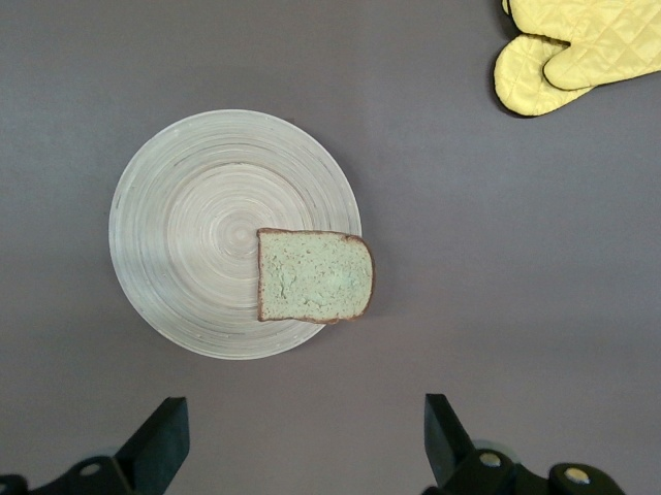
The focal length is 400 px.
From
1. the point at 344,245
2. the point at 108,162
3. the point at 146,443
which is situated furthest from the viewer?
the point at 108,162

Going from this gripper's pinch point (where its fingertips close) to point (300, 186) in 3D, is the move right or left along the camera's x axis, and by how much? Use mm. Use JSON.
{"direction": "left", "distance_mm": 31}

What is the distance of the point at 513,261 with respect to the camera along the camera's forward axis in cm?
53.6

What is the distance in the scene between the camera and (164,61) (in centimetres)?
48.6

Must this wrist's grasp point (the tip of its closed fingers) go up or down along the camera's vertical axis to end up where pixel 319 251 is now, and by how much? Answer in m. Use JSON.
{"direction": "up", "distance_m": 0.063}

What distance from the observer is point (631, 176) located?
1.734 ft

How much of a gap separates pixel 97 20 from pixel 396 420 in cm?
64.0

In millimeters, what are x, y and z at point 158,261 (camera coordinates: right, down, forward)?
(-217, 12, 495)

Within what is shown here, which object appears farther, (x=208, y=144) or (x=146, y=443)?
(x=208, y=144)

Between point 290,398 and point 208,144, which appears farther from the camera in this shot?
point 290,398

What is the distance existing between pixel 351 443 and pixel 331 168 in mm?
380

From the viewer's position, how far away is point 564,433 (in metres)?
0.573

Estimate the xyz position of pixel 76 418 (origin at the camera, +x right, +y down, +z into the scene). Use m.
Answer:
(-0.349, 0.226, 0.539)

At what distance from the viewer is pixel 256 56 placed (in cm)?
49.0

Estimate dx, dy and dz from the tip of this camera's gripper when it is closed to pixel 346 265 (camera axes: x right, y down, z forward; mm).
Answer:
(25, -46, 304)

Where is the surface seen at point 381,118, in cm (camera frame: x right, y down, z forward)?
(6.1, -17.0, 50.6)

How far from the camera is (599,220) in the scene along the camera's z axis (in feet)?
1.754

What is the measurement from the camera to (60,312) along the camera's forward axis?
1.706 ft

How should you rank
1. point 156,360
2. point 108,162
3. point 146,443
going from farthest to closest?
point 156,360
point 108,162
point 146,443

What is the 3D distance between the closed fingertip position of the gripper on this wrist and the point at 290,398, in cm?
41.2

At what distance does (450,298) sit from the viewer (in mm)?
539

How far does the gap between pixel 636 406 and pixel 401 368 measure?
35.1 centimetres

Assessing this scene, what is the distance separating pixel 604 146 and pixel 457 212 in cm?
21.3

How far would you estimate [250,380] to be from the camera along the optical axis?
1.783 feet

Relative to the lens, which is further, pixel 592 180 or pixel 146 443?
pixel 592 180

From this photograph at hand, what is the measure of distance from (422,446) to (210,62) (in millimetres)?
586

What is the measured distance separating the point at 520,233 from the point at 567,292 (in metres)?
0.109
